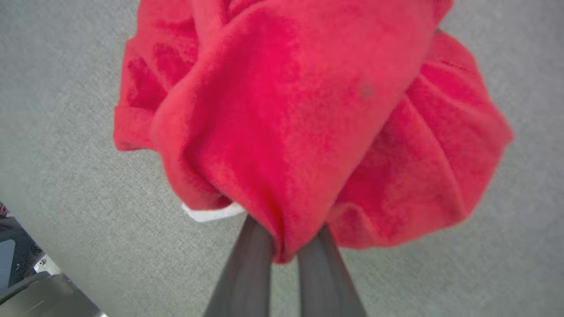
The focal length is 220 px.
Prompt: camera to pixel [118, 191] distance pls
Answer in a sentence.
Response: Measured from the camera, pixel [118, 191] is 13.2 centimetres away.

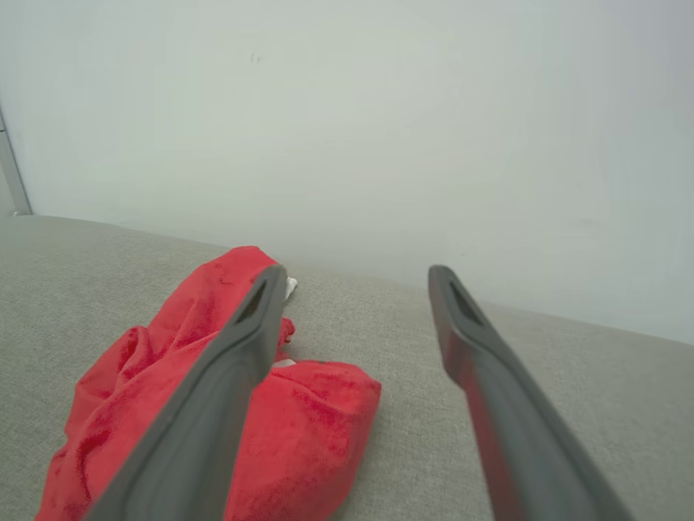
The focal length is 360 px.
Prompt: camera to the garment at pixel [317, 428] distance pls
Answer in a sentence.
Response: Measured from the camera, the garment at pixel [317, 428] is 17.5 centimetres away.

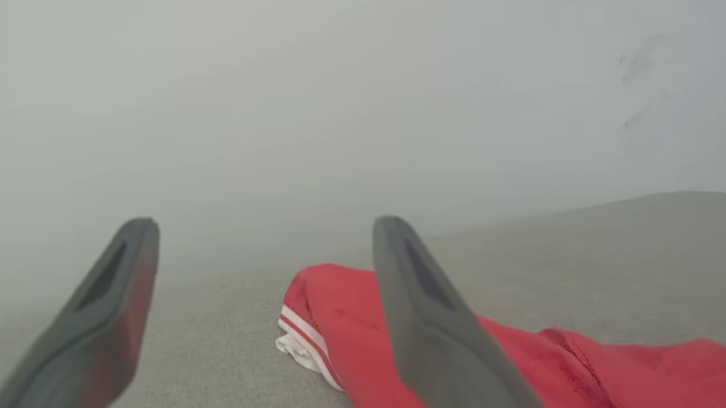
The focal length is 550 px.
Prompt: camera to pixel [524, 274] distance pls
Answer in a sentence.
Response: Measured from the camera, pixel [524, 274] is 47.4 centimetres away.

